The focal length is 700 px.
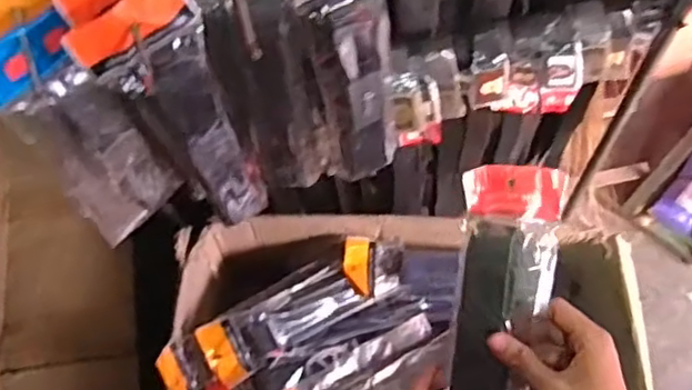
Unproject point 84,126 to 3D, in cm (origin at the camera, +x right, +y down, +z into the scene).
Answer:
(-19.1, -4.9, 54.6)

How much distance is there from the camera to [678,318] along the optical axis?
1.514 metres

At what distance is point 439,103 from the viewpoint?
2.560ft

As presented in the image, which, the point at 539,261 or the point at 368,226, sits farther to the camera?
the point at 368,226

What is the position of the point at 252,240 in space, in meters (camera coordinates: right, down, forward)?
(-0.120, 0.061, 0.933)

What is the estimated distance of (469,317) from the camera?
531 millimetres

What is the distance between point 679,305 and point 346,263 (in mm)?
1000

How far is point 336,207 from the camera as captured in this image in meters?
1.158

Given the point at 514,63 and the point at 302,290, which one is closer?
the point at 514,63

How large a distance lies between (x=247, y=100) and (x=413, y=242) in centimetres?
37.5

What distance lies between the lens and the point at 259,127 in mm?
639

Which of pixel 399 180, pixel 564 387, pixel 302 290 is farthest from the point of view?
pixel 399 180

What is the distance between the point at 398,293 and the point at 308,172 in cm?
25.4

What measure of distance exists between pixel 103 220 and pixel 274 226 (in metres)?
0.265

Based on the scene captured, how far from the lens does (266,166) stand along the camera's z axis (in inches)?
26.80

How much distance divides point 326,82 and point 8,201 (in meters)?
0.593

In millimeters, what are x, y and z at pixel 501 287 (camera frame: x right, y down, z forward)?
(118, 70, 519)

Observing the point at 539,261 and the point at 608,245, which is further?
the point at 608,245

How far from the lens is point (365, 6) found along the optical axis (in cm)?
53.6

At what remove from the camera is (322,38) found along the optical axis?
0.533m

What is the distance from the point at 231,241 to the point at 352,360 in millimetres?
219

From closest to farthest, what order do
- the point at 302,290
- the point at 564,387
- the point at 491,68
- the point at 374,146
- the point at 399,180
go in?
1. the point at 564,387
2. the point at 374,146
3. the point at 491,68
4. the point at 302,290
5. the point at 399,180

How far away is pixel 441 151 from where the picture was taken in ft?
3.688
